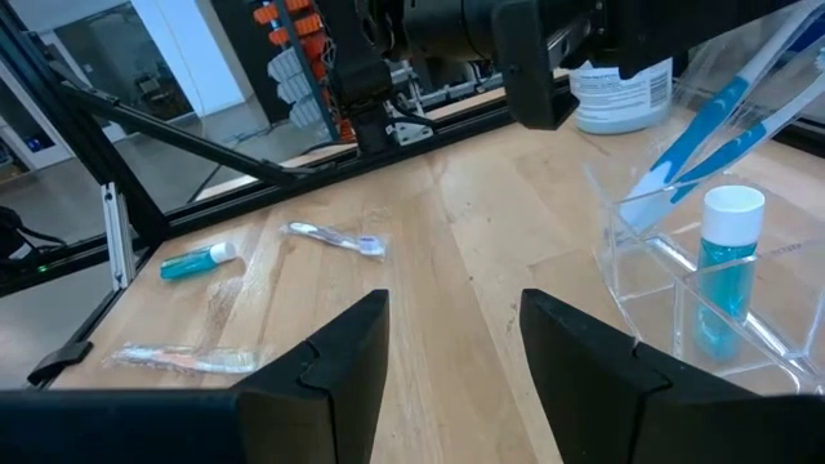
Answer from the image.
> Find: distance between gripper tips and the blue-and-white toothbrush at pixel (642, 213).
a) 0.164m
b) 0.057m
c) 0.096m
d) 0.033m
a
